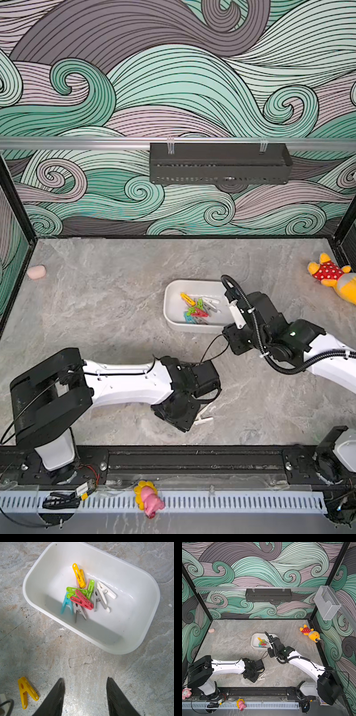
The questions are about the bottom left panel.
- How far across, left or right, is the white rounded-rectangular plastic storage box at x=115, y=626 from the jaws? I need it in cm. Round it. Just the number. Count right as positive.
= 8
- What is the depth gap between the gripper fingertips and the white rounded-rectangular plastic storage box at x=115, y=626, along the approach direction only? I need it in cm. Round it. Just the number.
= 15
